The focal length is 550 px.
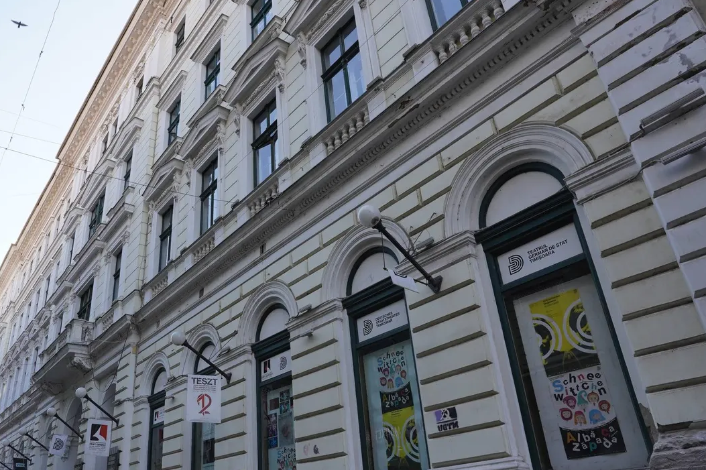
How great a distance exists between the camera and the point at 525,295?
778 cm

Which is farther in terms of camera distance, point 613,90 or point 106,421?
point 106,421

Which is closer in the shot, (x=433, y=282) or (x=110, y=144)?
(x=433, y=282)

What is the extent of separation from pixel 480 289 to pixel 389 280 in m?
1.86

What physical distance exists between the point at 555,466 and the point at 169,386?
397 inches

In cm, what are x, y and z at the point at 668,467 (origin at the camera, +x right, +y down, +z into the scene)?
(292, 219, 543)

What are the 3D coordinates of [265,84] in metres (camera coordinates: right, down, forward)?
(-2.32, -3.92, 14.43)

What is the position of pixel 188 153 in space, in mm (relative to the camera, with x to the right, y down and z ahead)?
(-5260, -2597, 17168)

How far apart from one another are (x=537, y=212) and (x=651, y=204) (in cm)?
148

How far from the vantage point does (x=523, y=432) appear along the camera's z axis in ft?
23.1

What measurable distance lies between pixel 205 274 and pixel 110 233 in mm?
9791

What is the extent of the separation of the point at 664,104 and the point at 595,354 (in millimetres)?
2919

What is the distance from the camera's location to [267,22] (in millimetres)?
15914

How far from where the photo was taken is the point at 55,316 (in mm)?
26257

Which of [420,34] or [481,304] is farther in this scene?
[420,34]

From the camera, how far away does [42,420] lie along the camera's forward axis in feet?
75.0

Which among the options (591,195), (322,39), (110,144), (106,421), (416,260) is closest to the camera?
(591,195)

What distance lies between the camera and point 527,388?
7.29 meters

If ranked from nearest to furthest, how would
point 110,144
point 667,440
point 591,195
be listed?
point 667,440 < point 591,195 < point 110,144

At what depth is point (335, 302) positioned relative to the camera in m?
9.93

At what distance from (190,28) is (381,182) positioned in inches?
580

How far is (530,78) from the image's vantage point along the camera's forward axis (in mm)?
8270

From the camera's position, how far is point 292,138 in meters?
12.6
